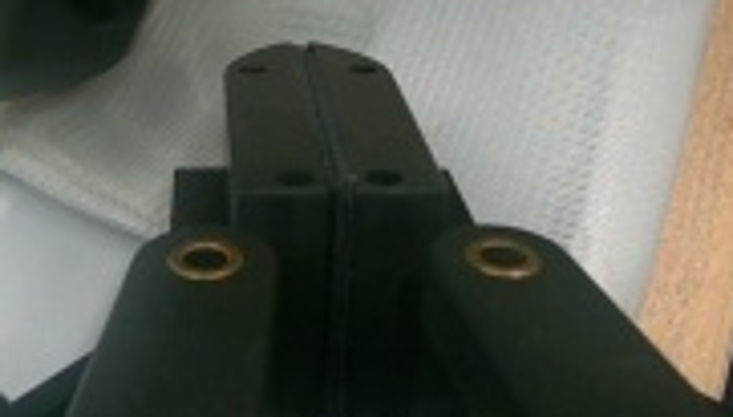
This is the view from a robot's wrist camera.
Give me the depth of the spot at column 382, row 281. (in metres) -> 0.066
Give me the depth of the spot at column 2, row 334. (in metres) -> 0.102
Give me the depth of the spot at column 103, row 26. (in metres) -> 0.109
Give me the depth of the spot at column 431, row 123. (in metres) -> 0.119
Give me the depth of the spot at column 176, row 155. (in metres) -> 0.114
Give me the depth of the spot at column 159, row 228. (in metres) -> 0.108
